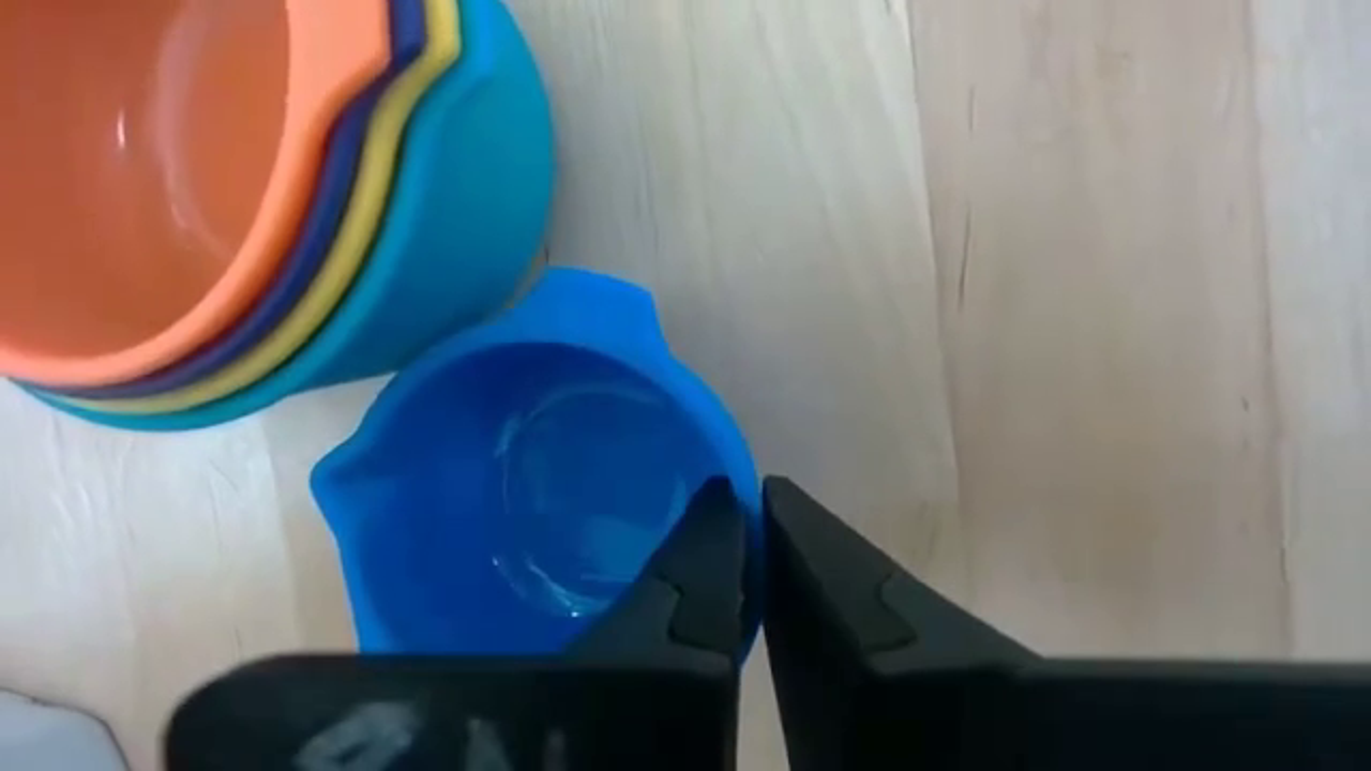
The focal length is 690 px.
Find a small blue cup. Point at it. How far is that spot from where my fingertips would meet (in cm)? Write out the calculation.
Where the fingertips would meet: pixel (748, 500), depth ~ 10.9 cm
Small blue cup: pixel (525, 461), depth ~ 13.1 cm
Forward = object depth - fingertip depth = 13.1 - 10.9 = 2.2 cm
Right of the fingertips ~ -4.0 cm
Down from the fingertips ~ -0.4 cm
Distance = sqrt(forward**2 + right**2 + down**2) = sqrt(2.2**2 + (-4.0)**2 + (-0.4)**2) = 4.6 cm
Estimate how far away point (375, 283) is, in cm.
8.0
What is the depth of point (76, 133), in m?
0.105
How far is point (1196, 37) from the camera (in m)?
0.101
